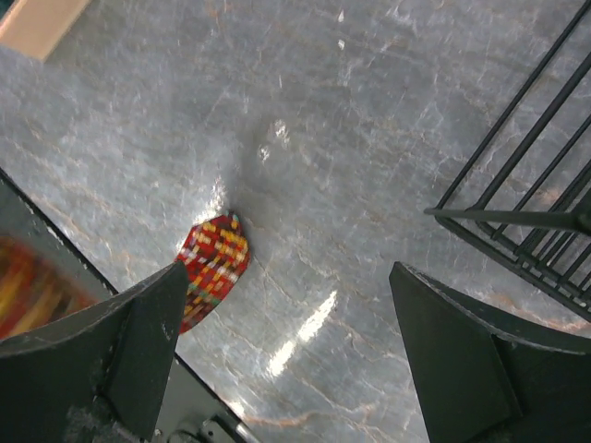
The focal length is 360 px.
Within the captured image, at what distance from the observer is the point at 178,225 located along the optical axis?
384mm

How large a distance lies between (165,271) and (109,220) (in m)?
0.317

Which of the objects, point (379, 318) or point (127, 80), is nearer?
point (379, 318)

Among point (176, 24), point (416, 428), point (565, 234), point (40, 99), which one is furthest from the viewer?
point (40, 99)

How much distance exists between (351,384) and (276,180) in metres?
0.214

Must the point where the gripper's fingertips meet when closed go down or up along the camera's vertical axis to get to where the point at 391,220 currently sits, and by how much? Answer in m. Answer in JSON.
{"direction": "up", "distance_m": 0.023}

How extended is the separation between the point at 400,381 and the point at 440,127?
0.787 feet

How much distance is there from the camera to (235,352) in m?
0.379

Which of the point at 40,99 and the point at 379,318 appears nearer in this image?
the point at 379,318

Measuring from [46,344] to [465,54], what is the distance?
357 millimetres

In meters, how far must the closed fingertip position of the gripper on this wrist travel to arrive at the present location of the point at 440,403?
0.071

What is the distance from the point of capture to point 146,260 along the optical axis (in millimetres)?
395

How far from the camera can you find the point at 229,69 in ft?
1.183

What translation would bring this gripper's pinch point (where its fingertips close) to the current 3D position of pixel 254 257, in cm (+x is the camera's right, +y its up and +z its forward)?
(-3.8, -1.6, 21.9)

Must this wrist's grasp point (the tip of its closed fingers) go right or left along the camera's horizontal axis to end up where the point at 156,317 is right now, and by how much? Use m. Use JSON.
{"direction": "left", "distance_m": 0.042}

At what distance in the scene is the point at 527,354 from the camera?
0.064 metres

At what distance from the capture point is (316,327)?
35.8 centimetres

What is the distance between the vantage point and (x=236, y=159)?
0.365 meters

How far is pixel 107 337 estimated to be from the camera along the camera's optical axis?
0.085 m

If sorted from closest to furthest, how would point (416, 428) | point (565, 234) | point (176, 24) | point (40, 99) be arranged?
point (565, 234)
point (416, 428)
point (176, 24)
point (40, 99)

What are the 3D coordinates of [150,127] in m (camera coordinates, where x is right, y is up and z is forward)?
(-0.154, 0.101, 0.384)

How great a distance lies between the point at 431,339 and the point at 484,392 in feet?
0.095

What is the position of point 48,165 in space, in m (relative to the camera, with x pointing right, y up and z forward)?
(-0.286, 0.066, 0.416)

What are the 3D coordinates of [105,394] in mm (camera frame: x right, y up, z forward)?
(-44, -41, 84)

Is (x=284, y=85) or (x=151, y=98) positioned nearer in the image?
(x=284, y=85)

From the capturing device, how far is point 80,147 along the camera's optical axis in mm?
405

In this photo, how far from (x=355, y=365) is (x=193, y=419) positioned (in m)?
0.193
